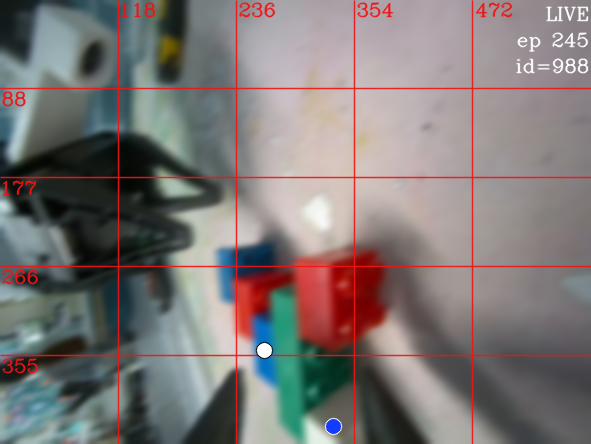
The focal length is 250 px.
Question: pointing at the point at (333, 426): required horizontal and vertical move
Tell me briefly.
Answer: 15 millimetres right and 20 millimetres down, roughly.

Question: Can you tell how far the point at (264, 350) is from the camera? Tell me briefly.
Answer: 129 millimetres.

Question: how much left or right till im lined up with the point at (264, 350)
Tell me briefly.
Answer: About 15 millimetres left, I think.

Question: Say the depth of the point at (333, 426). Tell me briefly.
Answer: It's about 99 millimetres away.

